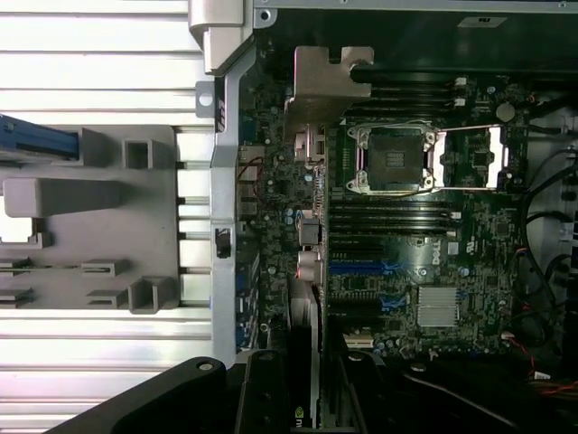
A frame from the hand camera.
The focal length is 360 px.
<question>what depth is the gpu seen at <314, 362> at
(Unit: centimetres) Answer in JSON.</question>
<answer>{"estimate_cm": 12.8}</answer>
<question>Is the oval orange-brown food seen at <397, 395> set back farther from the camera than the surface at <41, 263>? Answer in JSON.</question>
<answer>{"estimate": null}</answer>
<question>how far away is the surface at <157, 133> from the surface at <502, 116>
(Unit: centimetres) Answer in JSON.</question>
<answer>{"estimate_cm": 36.6}</answer>
